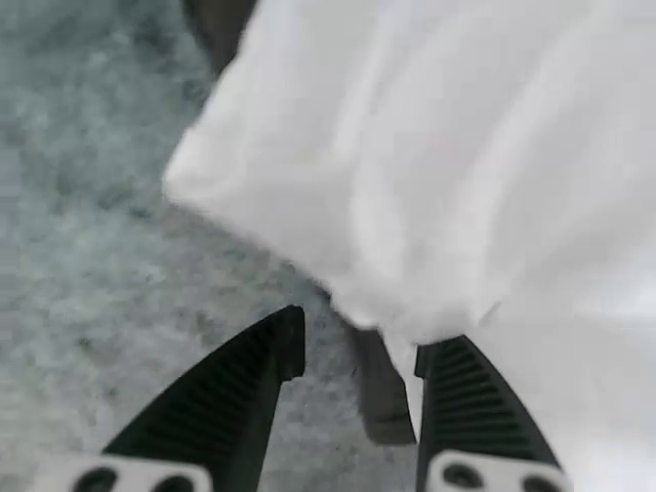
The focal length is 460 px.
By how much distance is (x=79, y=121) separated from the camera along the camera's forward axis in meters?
0.11

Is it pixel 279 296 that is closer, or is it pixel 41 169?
pixel 41 169

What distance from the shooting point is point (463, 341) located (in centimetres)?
11.6

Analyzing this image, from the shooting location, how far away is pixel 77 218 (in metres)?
0.13

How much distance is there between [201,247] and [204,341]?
0.142ft

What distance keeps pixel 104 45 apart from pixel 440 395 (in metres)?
0.10

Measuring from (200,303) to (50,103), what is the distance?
0.07 metres

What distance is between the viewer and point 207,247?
0.446 feet

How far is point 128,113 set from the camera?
111 mm

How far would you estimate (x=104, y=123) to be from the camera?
11.2 cm

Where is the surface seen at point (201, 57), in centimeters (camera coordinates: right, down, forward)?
(-3.0, -4.2, 10.2)

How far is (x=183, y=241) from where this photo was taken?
0.442 feet

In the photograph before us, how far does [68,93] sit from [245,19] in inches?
1.83

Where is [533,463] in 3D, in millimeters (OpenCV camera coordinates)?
(32, 36, 76)

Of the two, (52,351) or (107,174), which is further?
(52,351)

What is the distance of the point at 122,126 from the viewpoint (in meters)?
0.11

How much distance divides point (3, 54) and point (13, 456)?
0.20m

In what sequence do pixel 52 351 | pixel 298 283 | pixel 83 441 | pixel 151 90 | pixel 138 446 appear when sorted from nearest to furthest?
pixel 138 446, pixel 151 90, pixel 298 283, pixel 52 351, pixel 83 441

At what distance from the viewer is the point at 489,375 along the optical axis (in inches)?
4.01

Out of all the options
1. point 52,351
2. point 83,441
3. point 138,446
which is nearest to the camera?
point 138,446

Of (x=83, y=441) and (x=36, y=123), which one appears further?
(x=83, y=441)

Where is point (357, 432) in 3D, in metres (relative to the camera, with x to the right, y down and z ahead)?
(0.008, 0.079, 0.196)
